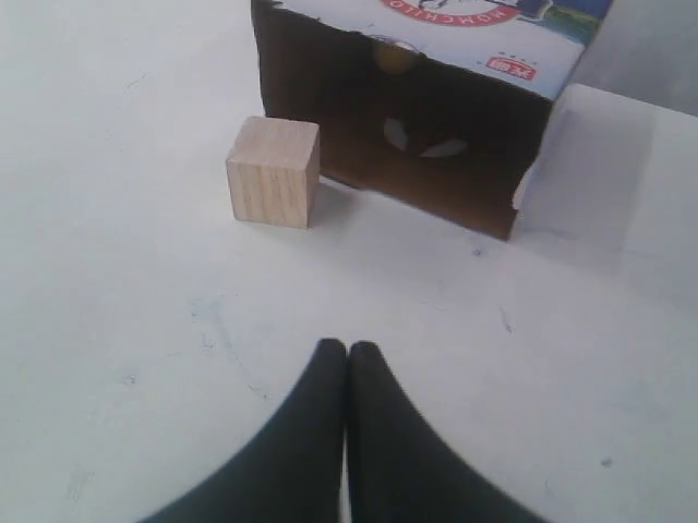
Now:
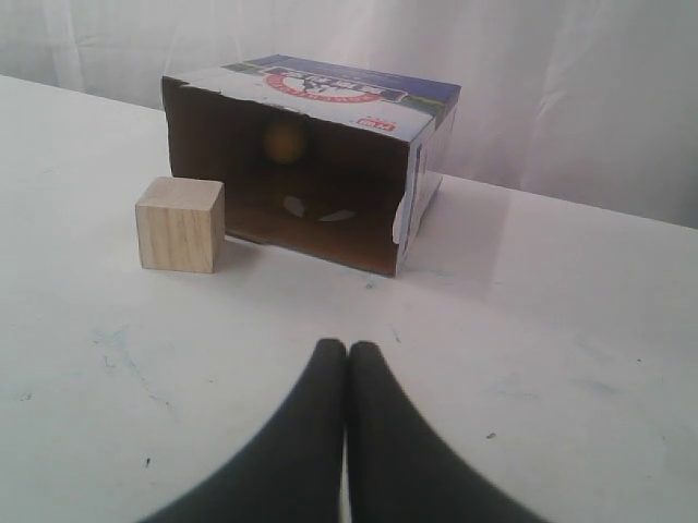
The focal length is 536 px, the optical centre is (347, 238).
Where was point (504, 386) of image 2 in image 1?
[628, 401]
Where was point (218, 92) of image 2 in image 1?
[317, 18]
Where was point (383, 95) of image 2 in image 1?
[520, 7]
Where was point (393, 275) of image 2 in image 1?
[506, 238]
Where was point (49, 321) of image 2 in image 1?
[148, 286]
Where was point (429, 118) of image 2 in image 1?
[579, 50]
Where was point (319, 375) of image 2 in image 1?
on the gripper
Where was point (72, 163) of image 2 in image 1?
[158, 71]
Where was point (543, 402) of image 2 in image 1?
[672, 425]
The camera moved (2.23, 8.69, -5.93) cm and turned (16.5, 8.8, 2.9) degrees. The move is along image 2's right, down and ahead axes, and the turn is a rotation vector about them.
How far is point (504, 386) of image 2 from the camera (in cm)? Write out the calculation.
In image 1: (628, 401)
Lens distortion: small
Without the rotation = (628, 401) rotated by (-16.5, -8.8, -2.9) degrees = (571, 557)
Parallax in y = 557 − 386 = 171 px
Pixels from centre = 557 − 238 = 319 px
Depth = (focal length × move down − pixels from centre × move ahead) / parallax = (536 × 8.69 − 319 × (-5.93)) / 171 = (4657.84 − (-1891.67)) / 171 = 6549.51 / 171 = 38.3 cm
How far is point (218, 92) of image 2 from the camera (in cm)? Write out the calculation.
In image 1: (317, 18)
Lens distortion: small
Without the rotation = (317, 18) rotated by (-16.5, -8.8, -2.9) degrees = (231, 185)
Parallax in y = 185 − 92 = 93 px
Pixels from centre = 185 − 238 = -53 px
Depth = (focal length × move down − pixels from centre × move ahead) / parallax = (536 × 8.69 − (-53) × (-5.93)) / 93 = (4657.84 − 314.29) / 93 = 4343.55 / 93 = 46.7 cm
